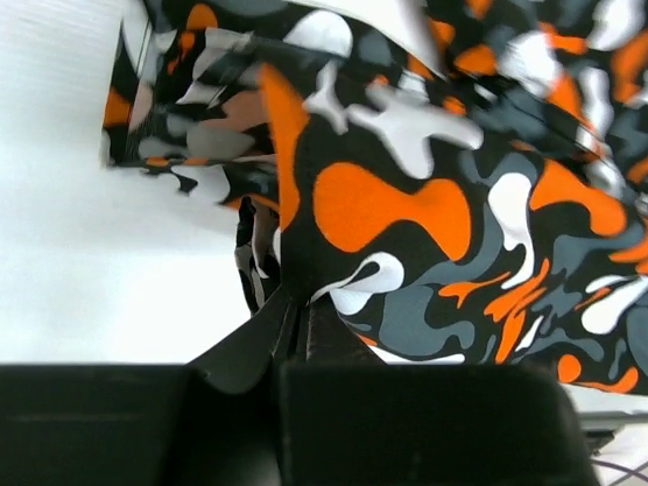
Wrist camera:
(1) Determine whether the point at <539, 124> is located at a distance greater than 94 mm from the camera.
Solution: yes
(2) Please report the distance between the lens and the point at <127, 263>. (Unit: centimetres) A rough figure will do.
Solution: Depth: 26 cm.
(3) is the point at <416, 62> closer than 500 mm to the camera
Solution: yes
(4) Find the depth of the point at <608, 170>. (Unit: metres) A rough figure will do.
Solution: Its depth is about 0.25 m.
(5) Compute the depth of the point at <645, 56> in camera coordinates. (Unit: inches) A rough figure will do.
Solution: It's roughly 9 in from the lens.
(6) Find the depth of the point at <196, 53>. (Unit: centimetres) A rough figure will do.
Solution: The depth is 18 cm.
